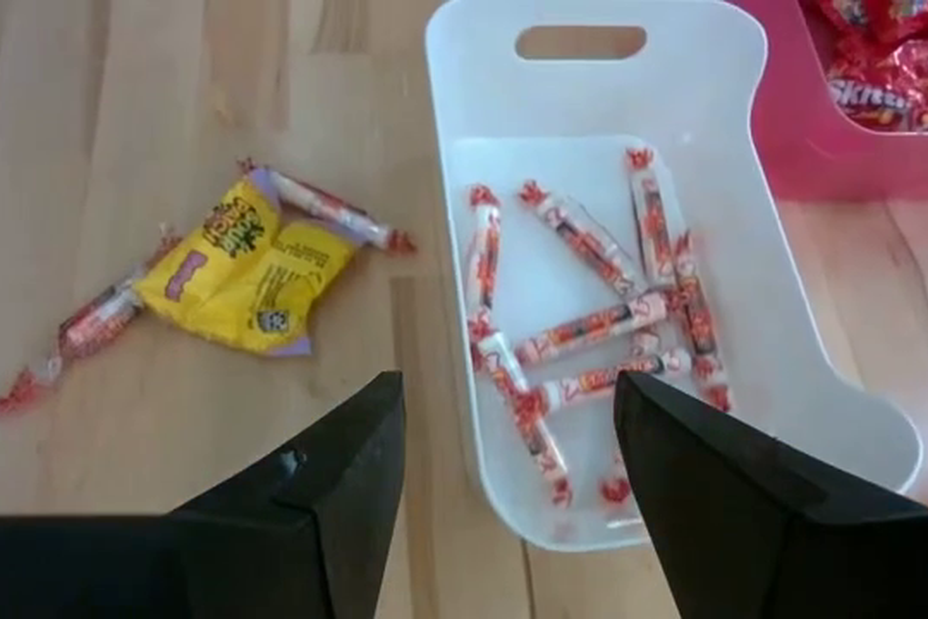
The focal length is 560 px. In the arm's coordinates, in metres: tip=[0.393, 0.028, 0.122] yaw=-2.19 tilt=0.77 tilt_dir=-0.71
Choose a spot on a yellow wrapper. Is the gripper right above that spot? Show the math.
Yellow wrapper: pixel (232, 286)
Where the gripper would land: (472, 473)
Gap right in the picture ≈ -0.096 m
Gap up in the picture ≈ 0.066 m
Picture right, in the arm's axes = (cos(yaw), sin(yaw)) = (cos(-2.19), sin(-2.19)) = (-0.580, -0.814)
Picture up, in the arm's axes = (-sin(yaw), cos(yaw)) = (0.814, -0.580)
Move = gap right × picture right + gap up × picture up = -0.096 × (-0.580, -0.814) + 0.066 × (0.814, -0.580) = (0.109, 0.040) m
New position = tip + move = (0.393, 0.028) + (0.109, 0.040) = (0.502, 0.068) m
Length of the move = √(0.109² + 0.040²) = 0.116 m
Lined up (within 0.02 m)? 0.116 ≥ 0.02, so no
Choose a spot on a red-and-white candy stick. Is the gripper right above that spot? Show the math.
Red-and-white candy stick: pixel (616, 320)
Where the gripper would land: (472, 473)
Gap right in the picture ≈ 0.059 m
Gap up in the picture ≈ 0.060 m
Picture right, in the arm's axes = (cos(yaw), sin(yaw)) = (cos(-2.19), sin(-2.19)) = (-0.580, -0.814)
Picture up, in the arm's axes = (-sin(yaw), cos(yaw)) = (0.814, -0.580)
Move = gap right × picture right + gap up × picture up = 0.059 × (-0.580, -0.814) + 0.060 × (0.814, -0.580) = (0.015, -0.083) m
New position = tip + move = (0.393, 0.028) + (0.015, -0.083) = (0.408, -0.055) m
Length of the move = √(0.015² + (-0.083)²) = 0.084 m
Lined up (within 0.02 m)? 0.084 ≥ 0.02, so no
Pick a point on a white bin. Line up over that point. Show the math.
White bin: pixel (542, 119)
Where the gripper would land: (472, 473)
Gap right in the picture ≈ 0.032 m
Gap up in the picture ≈ 0.164 m
Picture right, in the arm's axes = (cos(yaw), sin(yaw)) = (cos(-2.19), sin(-2.19)) = (-0.580, -0.814)
Picture up, in the arm's axes = (-sin(yaw), cos(yaw)) = (0.814, -0.580)
Move = gap right × picture right + gap up × picture up = 0.032 × (-0.580, -0.814) + 0.164 × (0.814, -0.580) = (0.115, -0.121) m
New position = tip + move = (0.393, 0.028) + (0.115, -0.121) = (0.508, -0.093) m
Length of the move = √(0.115² + (-0.121)²) = 0.167 m
Lined up to begin with (within 0.02 m)? 0.167 ≥ 0.02, so no
